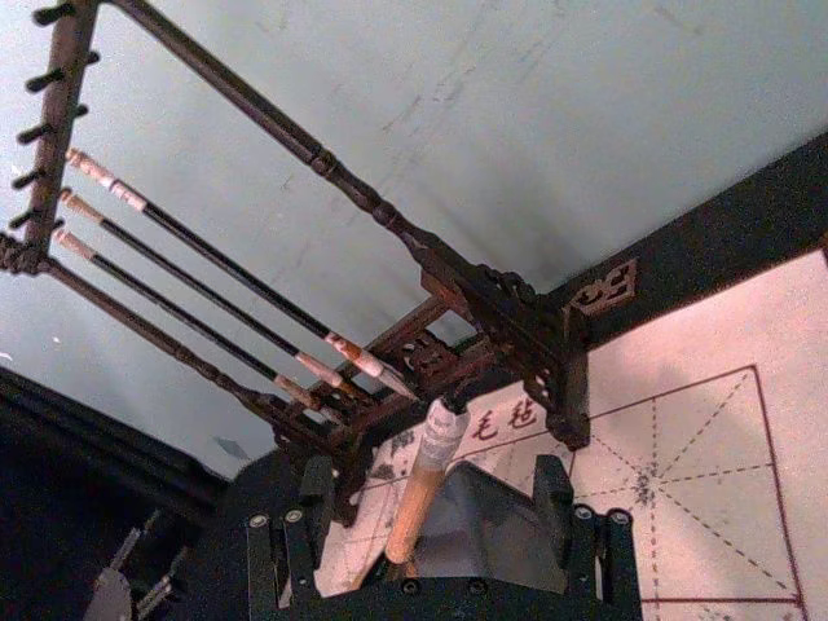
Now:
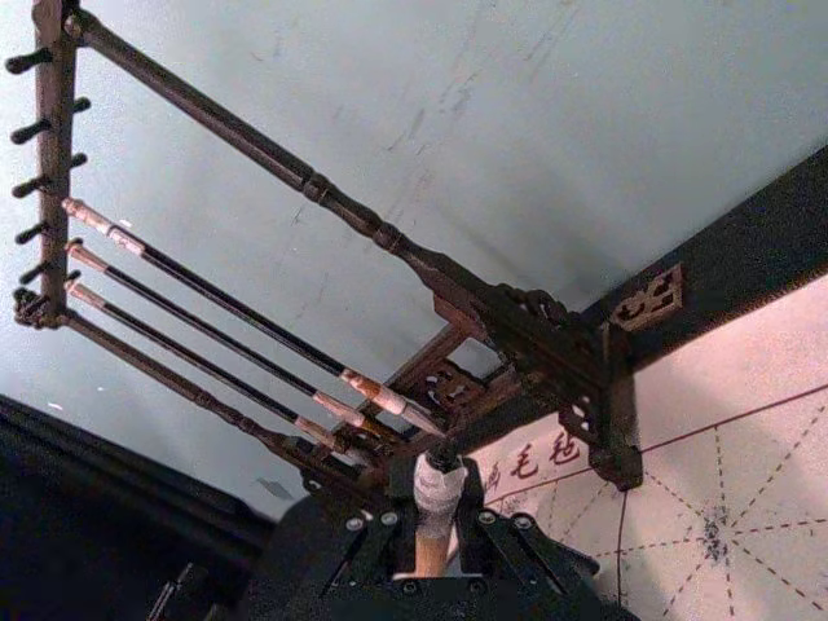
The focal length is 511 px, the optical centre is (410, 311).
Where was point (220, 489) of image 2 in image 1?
[175, 446]
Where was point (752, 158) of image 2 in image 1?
[705, 170]
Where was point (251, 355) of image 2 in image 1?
[239, 313]
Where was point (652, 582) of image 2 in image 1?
hidden
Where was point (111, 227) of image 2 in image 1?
[115, 181]
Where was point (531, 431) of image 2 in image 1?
[493, 399]
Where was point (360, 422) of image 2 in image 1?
[338, 382]
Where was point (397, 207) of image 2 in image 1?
[385, 184]
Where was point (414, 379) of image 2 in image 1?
[393, 345]
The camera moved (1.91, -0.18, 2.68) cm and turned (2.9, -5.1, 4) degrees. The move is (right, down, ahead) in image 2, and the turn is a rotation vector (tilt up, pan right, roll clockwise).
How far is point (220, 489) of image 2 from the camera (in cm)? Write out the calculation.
In image 1: (175, 446)
Lens distortion: small
Without the rotation = (175, 446) rotated by (-2.9, 5.1, -4) degrees = (235, 483)
Disparity in x = 235 - 220 = 15 px
Pixels from centre = 235 - 410 = -175 px
Depth = (focal length * move right - pixels from centre * move ahead) / disparity = (511 * 1.91 - (-175) * 2.68) / 15 = (976.01 - (-469)) / 15 = 1445.01 / 15 = 96.3 cm
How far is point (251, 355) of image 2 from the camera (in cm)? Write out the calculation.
In image 1: (239, 313)
Lens distortion: small
Without the rotation = (239, 313) rotated by (-2.9, 5.1, -4) degrees = (289, 349)
Disparity in x = 289 - 251 = 38 px
Pixels from centre = 289 - 410 = -121 px
Depth = (focal length * move right - pixels from centre * move ahead) / disparity = (511 * 1.91 - (-121) * 2.68) / 38 = (976.01 - (-324.28)) / 38 = 1300.29 / 38 = 34.2 cm
